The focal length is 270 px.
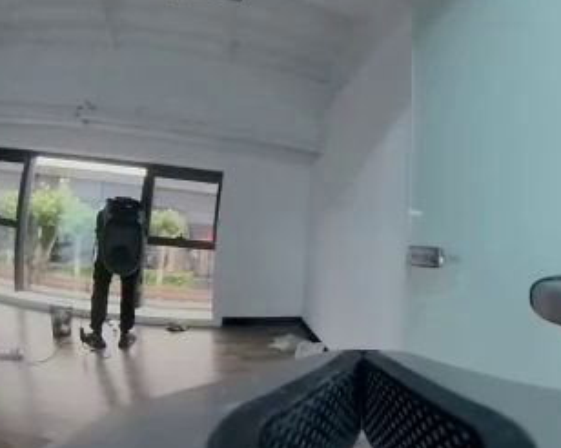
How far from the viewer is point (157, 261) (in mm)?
3173

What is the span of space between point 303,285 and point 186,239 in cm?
142.4

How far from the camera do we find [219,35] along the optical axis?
2.801 meters

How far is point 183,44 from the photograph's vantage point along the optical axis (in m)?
2.822

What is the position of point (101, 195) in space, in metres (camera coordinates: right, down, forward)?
(-2.096, -0.305, 3.095)

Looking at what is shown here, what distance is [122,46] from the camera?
2.769 metres

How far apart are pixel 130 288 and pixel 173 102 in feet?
6.308

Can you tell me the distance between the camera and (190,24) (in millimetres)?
2683

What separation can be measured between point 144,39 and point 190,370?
3.344 m

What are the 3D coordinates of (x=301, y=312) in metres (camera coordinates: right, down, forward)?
(0.217, 1.026, 3.135)

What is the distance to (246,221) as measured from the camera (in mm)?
3088

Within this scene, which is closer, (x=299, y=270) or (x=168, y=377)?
(x=168, y=377)

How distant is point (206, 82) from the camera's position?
115.31 inches

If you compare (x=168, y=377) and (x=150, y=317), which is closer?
(x=168, y=377)

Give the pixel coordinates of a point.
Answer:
[359,361]

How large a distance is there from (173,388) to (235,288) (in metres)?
1.464

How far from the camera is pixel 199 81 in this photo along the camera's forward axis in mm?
2920
